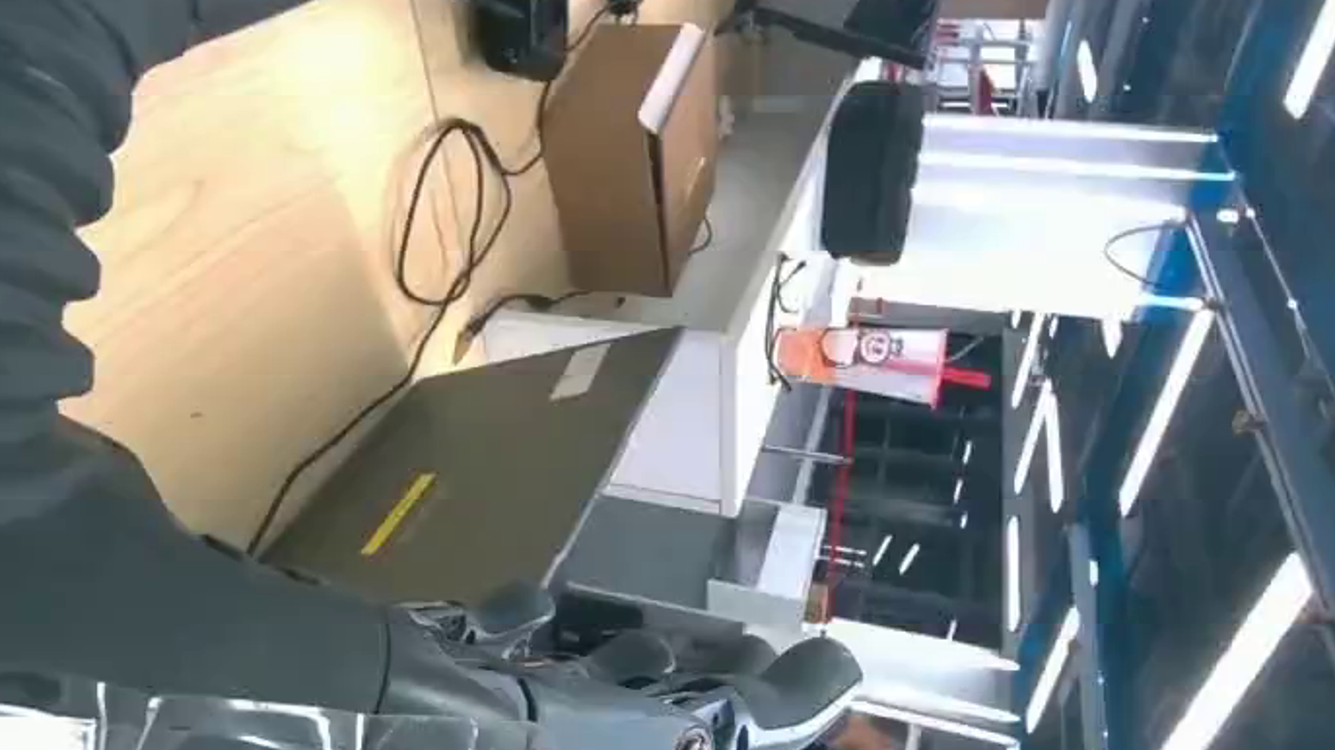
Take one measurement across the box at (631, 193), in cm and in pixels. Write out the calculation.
Physical span: about 28.3 cm
Edges: (631, 28), (631, 292)
Apparent span = 292 - 28 = 264 px
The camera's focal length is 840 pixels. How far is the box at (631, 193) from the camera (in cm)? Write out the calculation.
Depth = focal length * physical span / apparent span = 840 * 28.3 / 264 = 90.0 cm
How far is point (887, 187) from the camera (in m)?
1.12
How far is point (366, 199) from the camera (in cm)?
60.4
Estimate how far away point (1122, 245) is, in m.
3.94
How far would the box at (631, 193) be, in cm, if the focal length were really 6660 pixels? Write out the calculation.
Depth = focal length * physical span / apparent span = 6660 * 28.3 / 264 = 713.9 cm
